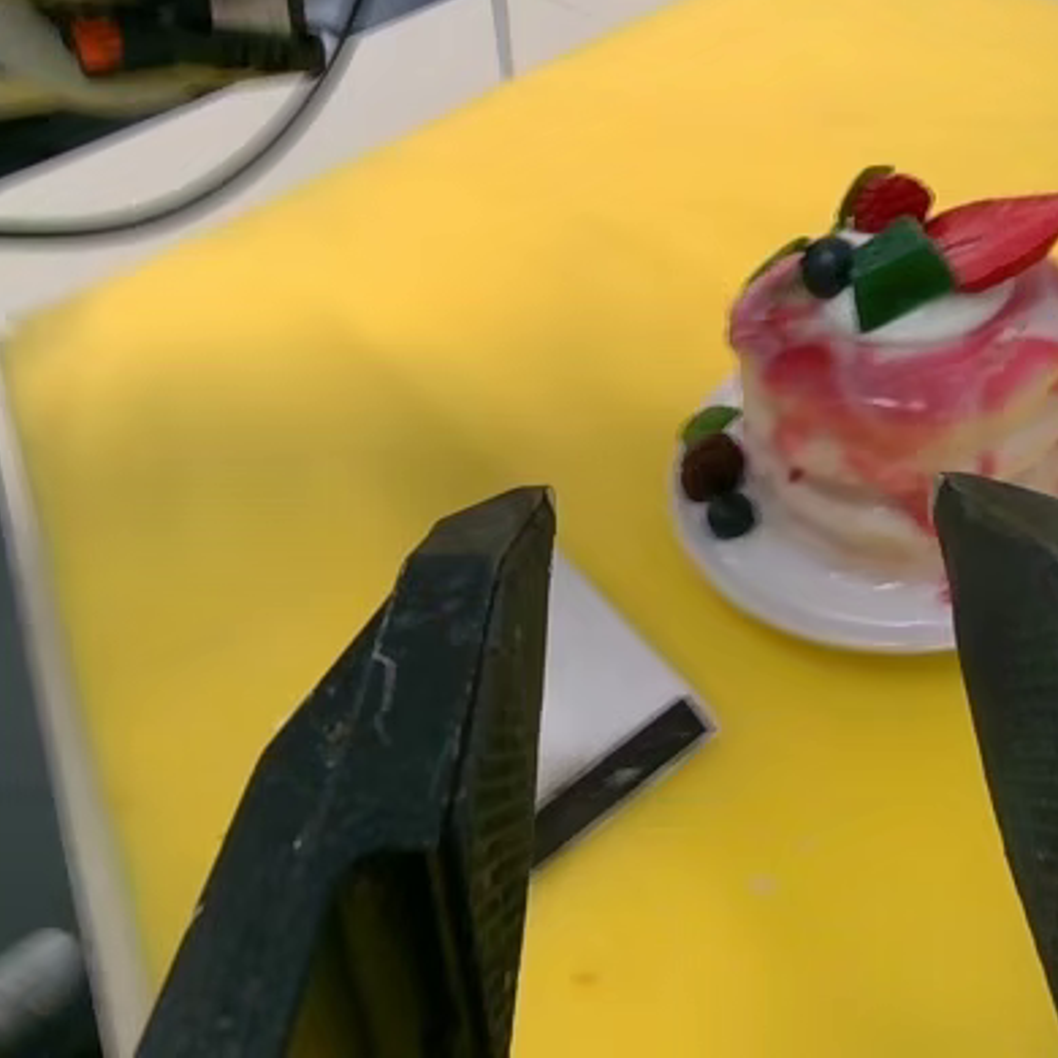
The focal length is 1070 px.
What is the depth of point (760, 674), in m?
0.26
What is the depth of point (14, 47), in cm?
19.2
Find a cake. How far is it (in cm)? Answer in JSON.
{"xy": [907, 340], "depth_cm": 23.2}
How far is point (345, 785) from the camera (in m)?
0.06
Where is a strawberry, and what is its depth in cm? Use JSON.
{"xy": [991, 237], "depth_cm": 23.8}
